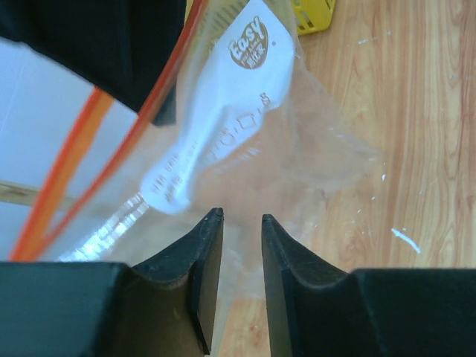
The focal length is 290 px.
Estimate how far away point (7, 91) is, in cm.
53.2
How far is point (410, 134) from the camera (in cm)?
32.1
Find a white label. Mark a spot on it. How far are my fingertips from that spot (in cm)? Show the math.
Where the fingertips would meet: at (241, 217), depth ~ 14.9 cm
White label: at (243, 82), depth ~ 16.4 cm
Forward = object depth - fingertip depth = 16.4 - 14.9 = 1.5 cm
Right of the fingertips ~ 0.1 cm
Down from the fingertips ~ -7.4 cm
Straight-line distance = sqrt(forward**2 + right**2 + down**2) = sqrt(1.5**2 + 0.1**2 + (-7.4)**2) = 7.6 cm
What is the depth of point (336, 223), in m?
0.346
